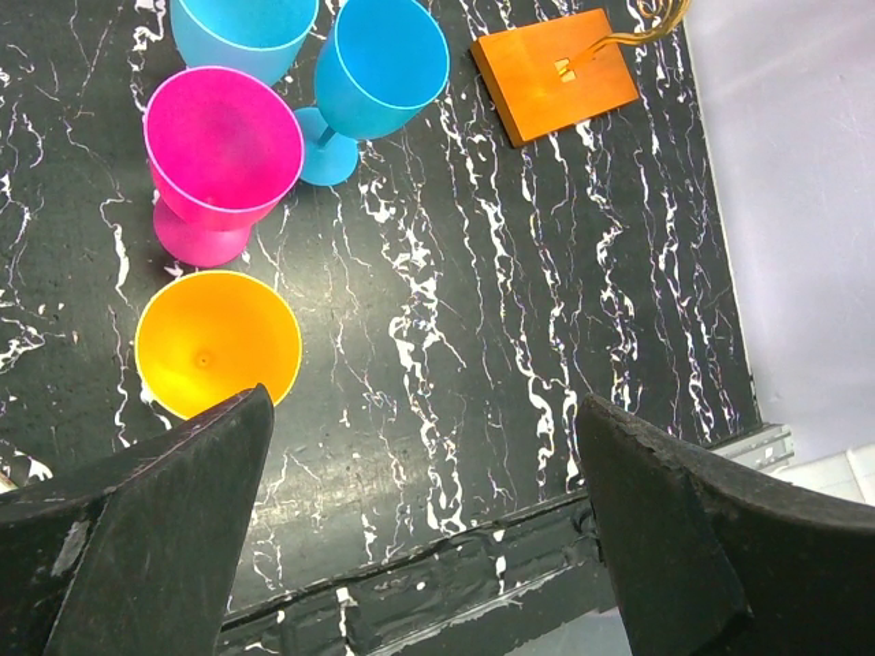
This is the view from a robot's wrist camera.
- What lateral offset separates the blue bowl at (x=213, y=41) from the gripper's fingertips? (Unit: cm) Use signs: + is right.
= -12.1
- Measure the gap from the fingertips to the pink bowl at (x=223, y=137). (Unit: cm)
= 28.1
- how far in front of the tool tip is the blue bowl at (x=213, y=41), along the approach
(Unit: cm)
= 23.6
